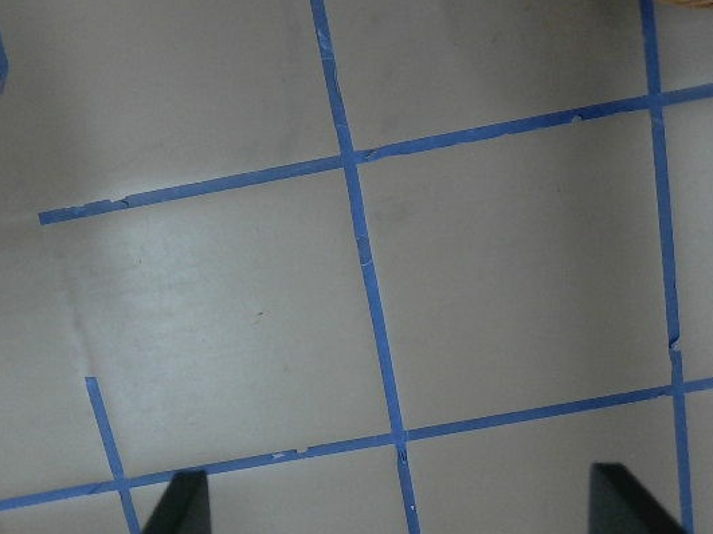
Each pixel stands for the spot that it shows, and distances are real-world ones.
The Euclidean distance from point column 216, row 158 to point column 455, row 95 measures 189 mm.
Along the camera's viewing axis, point column 188, row 454 is 539 mm out.
The camera is separated from point column 114, row 399 by 527 mm.
